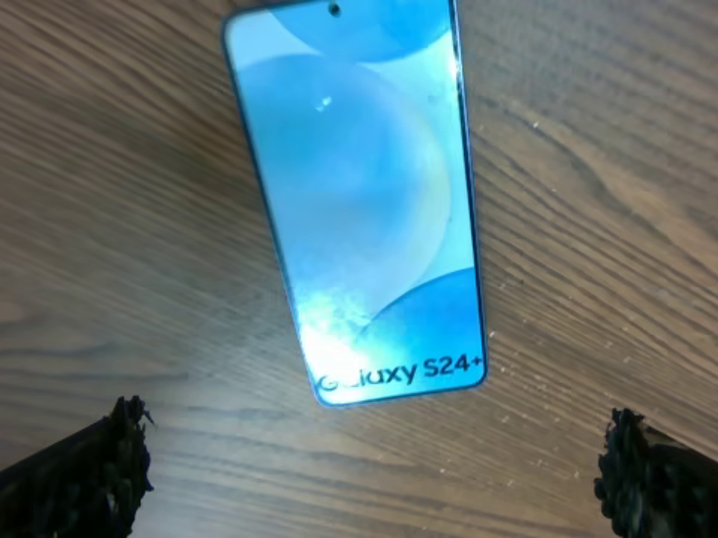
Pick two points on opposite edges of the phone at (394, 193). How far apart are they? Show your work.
Physical span: about 7.6 cm
Edges: (266, 210), (473, 183)
Span in the image = sqrt((473 - 266)^2 + (210 - 183)^2) = 209 px
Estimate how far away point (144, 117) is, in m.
0.17
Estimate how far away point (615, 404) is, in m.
0.23
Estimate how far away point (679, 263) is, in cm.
20.1
